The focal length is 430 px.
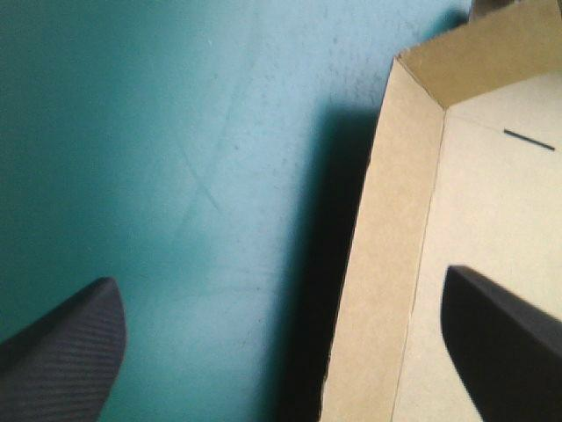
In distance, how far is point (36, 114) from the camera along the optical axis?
248mm

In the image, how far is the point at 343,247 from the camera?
0.308 m

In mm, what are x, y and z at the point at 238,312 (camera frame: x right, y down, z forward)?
(-25, 79, 280)

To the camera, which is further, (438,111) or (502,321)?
(438,111)

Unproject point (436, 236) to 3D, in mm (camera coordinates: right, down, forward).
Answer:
(123, 37, 336)

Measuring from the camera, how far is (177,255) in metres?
0.268

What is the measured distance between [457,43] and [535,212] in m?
0.188

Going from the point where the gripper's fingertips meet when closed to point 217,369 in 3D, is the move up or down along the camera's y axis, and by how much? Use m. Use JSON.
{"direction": "down", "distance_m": 0.081}

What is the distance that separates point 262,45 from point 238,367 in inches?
8.39

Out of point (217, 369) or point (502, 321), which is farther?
point (217, 369)

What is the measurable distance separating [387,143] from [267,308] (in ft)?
0.436

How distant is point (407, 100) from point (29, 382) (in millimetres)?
270

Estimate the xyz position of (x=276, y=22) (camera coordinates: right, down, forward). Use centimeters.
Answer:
(-0.1, -11.6, 30.2)

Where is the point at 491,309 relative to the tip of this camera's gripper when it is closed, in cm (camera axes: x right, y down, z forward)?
(4.5, -0.6, -2.5)

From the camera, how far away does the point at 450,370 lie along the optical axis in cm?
33.3

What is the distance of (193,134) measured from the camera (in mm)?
277

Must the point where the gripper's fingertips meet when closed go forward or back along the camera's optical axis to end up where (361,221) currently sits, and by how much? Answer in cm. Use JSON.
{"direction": "forward", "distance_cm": 14.1}

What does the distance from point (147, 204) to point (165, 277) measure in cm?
4.6

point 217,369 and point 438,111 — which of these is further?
point 438,111

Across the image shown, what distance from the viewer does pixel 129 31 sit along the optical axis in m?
0.269

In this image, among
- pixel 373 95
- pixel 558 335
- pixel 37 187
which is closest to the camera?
pixel 558 335

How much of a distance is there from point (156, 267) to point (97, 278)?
33 mm

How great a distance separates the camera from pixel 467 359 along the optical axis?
0.106 m

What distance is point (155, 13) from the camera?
0.275 metres

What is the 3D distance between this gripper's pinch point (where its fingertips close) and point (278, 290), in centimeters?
17.3

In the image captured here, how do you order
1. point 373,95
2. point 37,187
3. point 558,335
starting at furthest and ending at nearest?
point 373,95
point 37,187
point 558,335

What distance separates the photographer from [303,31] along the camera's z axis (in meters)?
0.309
